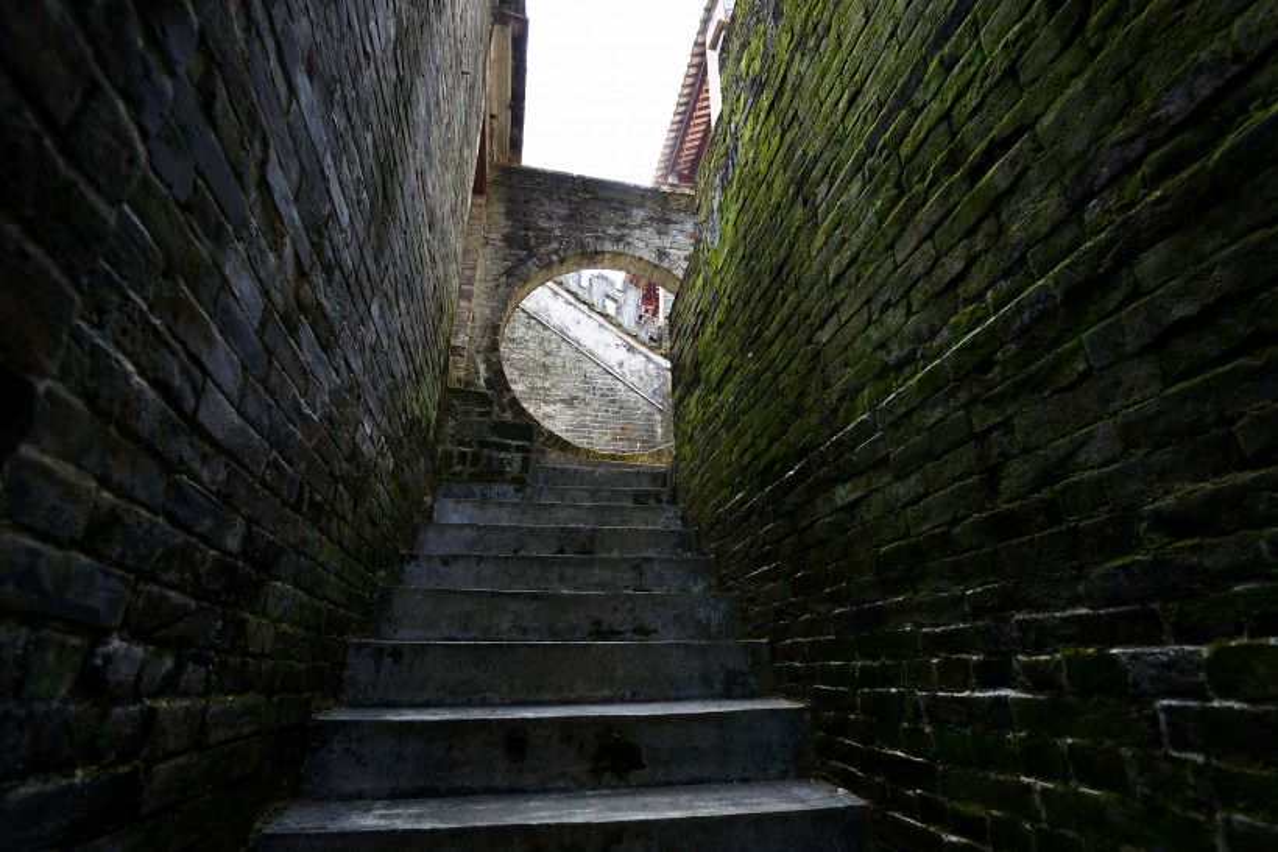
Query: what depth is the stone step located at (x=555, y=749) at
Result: 1.73m.
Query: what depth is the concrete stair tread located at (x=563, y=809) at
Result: 1.60m.
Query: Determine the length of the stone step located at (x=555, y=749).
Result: 1.21m.
